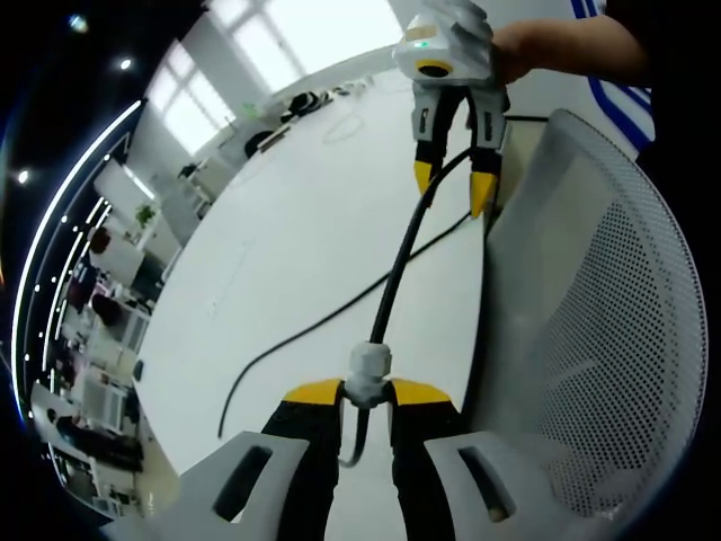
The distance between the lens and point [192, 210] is 41.4 inches.
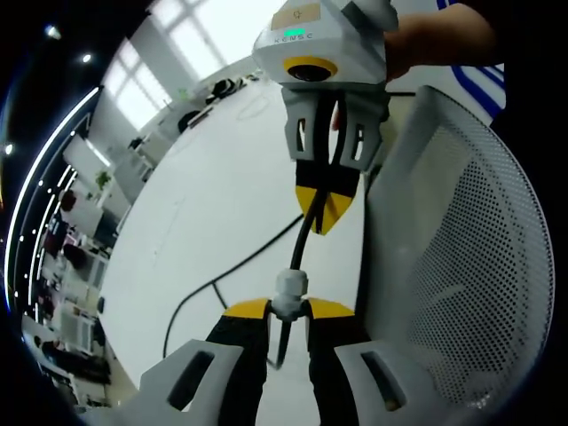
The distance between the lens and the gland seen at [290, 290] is 4.2 inches.
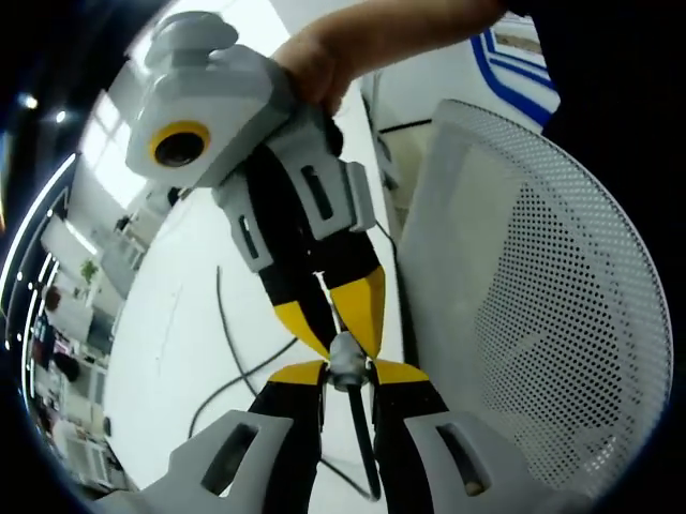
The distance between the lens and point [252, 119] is 3.0 inches.
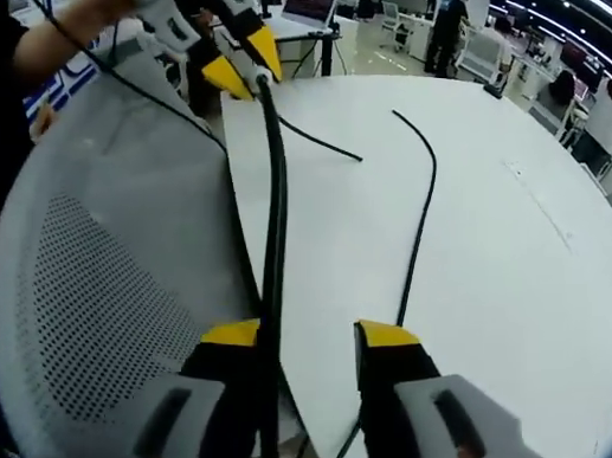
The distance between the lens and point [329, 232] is 12.7 inches.
